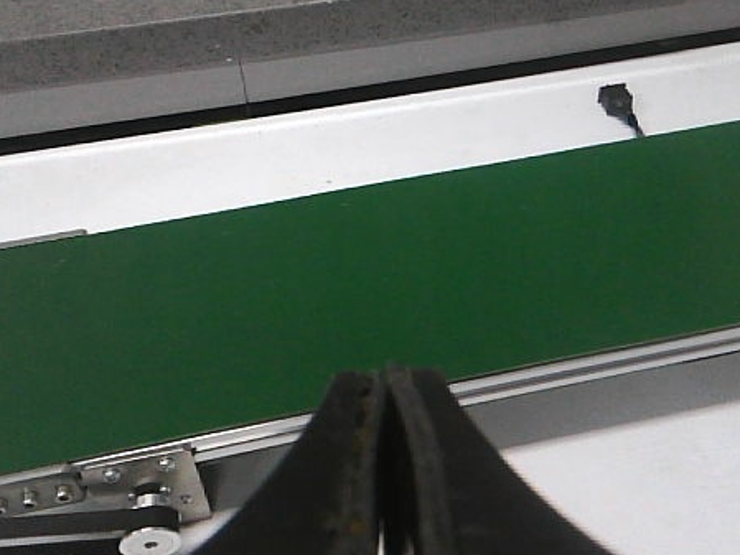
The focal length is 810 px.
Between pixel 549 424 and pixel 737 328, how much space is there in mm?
111

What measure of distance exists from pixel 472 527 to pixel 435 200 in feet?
1.318

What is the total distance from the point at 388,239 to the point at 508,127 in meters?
0.216

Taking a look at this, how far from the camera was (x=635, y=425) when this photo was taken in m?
0.445

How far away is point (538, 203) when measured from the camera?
1.521 ft

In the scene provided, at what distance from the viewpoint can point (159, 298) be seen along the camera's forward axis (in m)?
0.434

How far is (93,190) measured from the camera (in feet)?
1.956

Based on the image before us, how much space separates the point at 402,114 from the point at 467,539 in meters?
0.586

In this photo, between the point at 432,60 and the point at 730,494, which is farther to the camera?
the point at 432,60

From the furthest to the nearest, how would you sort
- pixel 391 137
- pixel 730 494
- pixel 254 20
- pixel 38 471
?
pixel 391 137
pixel 254 20
pixel 730 494
pixel 38 471

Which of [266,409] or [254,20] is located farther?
[254,20]

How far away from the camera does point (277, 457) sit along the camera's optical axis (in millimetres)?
445

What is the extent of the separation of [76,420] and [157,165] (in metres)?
0.272

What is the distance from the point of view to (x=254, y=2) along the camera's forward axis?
579 millimetres

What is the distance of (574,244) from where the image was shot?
44.1cm

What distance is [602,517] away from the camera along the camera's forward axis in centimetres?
41.3

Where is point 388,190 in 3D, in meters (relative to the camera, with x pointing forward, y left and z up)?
(0.478, -0.011, 0.052)

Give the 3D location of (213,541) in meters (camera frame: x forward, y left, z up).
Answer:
(0.075, 0.014, -0.024)

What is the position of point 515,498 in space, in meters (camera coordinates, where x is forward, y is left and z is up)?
(0.083, -0.015, -0.022)

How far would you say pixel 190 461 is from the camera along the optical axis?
1.258ft

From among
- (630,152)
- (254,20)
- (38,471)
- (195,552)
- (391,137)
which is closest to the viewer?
(195,552)

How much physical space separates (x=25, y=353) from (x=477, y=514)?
0.382 meters
